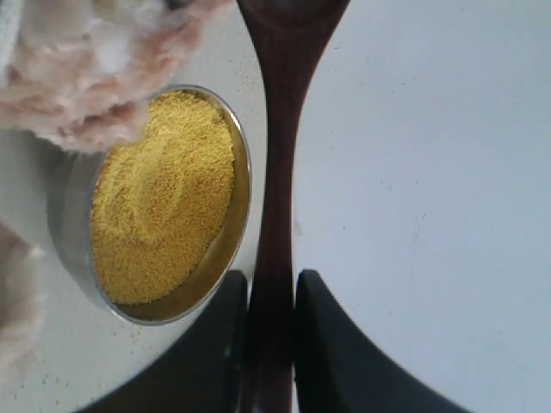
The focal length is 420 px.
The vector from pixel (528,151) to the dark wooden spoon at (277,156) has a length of 363 millimetres.
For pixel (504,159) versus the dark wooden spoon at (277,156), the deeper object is pixel (504,159).
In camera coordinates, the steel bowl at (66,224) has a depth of 203 millimetres.
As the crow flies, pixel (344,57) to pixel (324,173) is 134 millimetres.
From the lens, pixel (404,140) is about 448 millimetres away.
